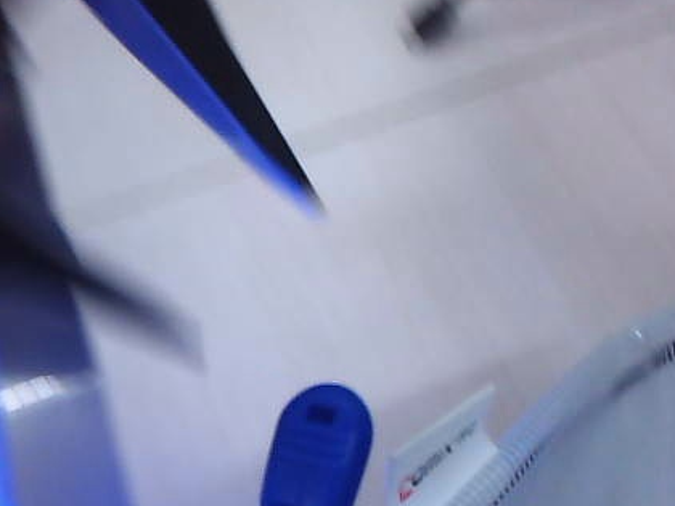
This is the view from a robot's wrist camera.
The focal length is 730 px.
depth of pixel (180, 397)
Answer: ~405 millimetres
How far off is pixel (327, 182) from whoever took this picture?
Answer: ~460 millimetres
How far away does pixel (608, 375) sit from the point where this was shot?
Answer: ~393 millimetres
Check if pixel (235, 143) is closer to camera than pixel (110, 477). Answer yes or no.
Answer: yes
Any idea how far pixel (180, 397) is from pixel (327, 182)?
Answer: ~157 millimetres
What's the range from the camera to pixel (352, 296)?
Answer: ~425 millimetres
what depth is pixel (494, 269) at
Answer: ~427 millimetres
